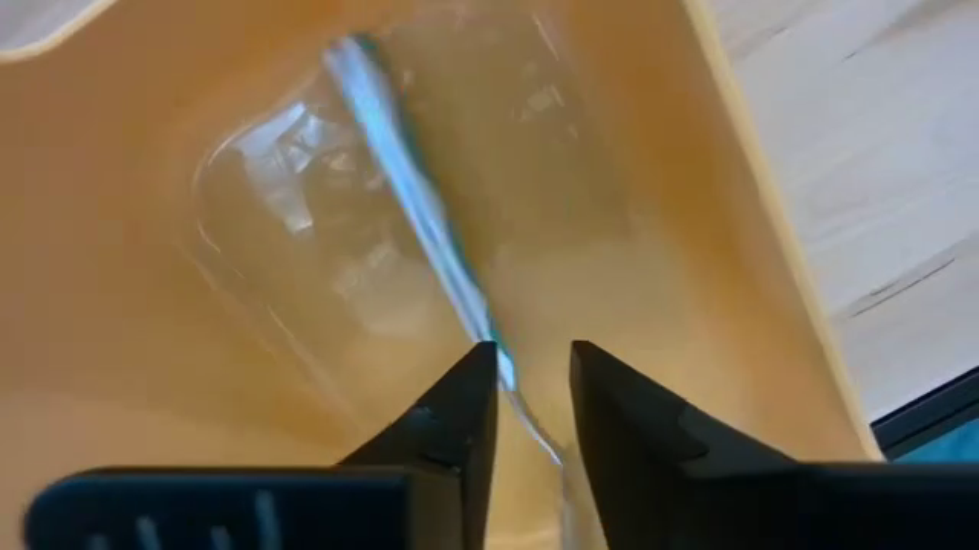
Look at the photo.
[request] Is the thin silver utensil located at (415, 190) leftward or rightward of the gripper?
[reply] left
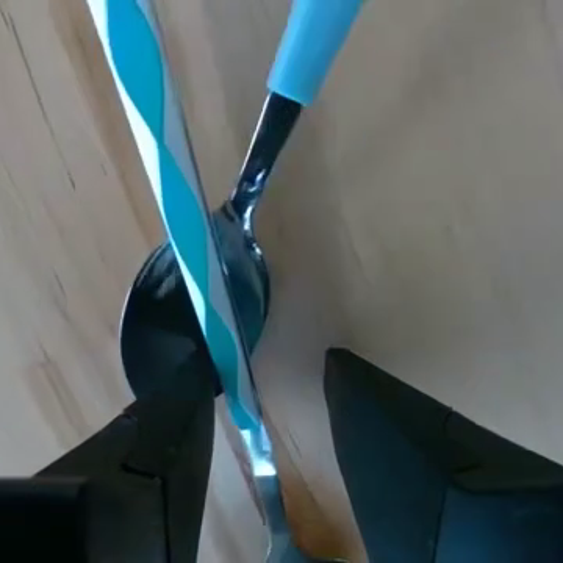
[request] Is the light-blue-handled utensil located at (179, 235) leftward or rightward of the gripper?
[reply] left
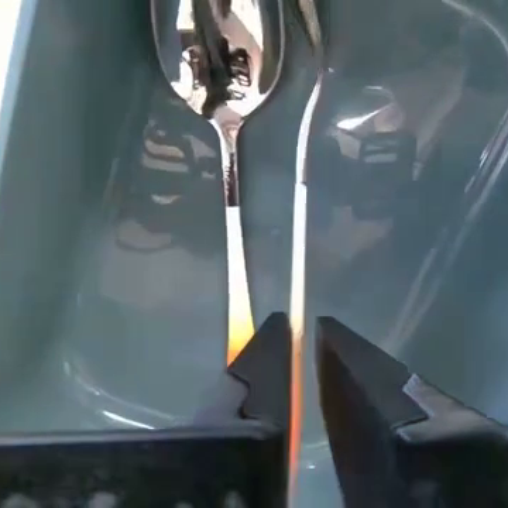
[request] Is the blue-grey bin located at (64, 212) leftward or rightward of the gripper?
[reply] left
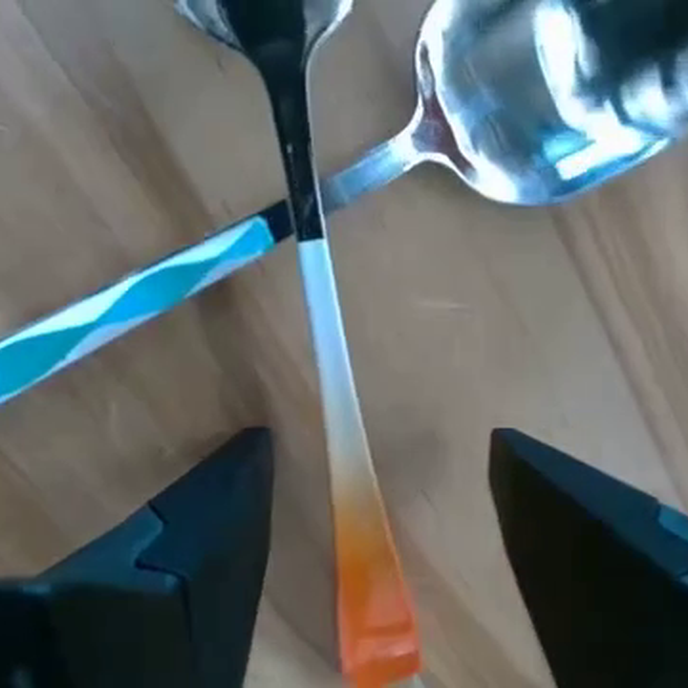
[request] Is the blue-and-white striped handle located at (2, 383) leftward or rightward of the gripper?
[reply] left
